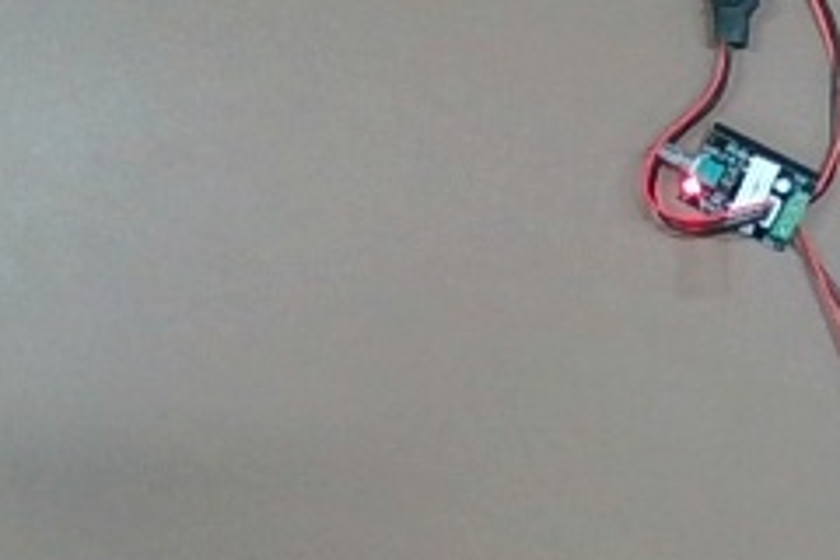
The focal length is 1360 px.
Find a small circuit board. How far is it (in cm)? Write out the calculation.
Pixel: (750, 183)
Endpoints: (695, 158), (803, 215)
Span in the image = √((803 - 695)² + (215 - 158)²) = 122 px
Physical span ≈ 5.0 cm
Distance = focal length · physical span / span in the image = 1360 · 5.0 / 122 = 55.7 cm
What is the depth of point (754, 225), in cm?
55.9
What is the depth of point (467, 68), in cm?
56.0
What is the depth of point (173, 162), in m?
0.56
